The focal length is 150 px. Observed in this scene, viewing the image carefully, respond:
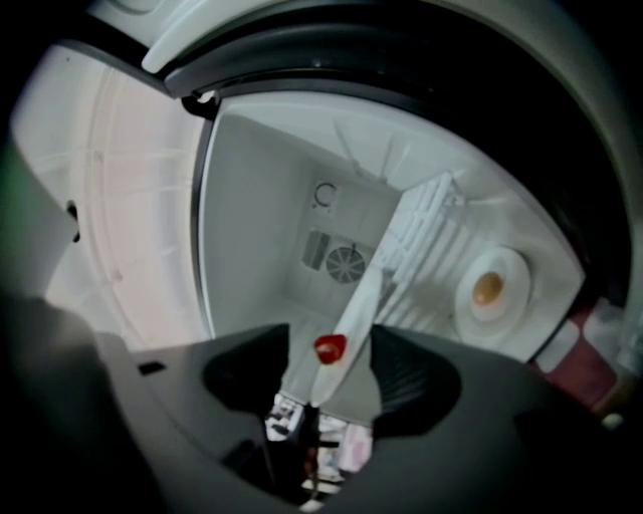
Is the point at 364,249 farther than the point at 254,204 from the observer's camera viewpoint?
Yes

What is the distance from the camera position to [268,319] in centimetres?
33.8

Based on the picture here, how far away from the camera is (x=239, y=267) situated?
236 millimetres

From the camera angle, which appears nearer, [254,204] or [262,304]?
[254,204]

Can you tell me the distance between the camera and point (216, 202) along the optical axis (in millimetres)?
146

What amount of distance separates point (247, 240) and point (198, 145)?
6.18 inches

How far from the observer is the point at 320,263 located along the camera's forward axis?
1.077 feet

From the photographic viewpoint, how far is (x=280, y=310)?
0.374 meters

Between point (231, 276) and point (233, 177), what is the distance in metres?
0.150

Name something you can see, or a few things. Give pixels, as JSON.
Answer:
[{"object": "red strawberry", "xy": [331, 348]}]

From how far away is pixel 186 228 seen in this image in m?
0.123

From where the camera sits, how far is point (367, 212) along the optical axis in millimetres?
283

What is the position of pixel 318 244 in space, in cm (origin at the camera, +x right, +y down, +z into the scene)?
(-0.9, -2.2, 31.8)

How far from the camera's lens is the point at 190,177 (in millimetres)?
106

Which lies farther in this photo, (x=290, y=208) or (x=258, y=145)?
(x=290, y=208)

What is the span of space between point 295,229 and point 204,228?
0.192 m

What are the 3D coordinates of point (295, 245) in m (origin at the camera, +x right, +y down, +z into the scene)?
(-0.060, -0.020, 0.329)

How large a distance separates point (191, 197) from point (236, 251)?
0.112 m
